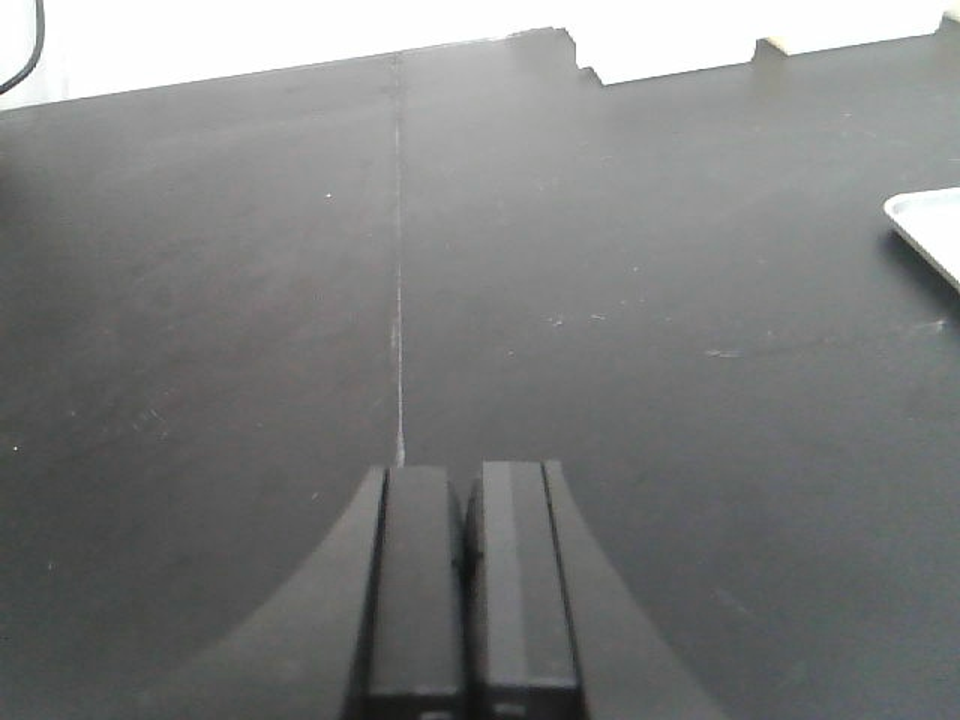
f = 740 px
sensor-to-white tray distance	15.5 in
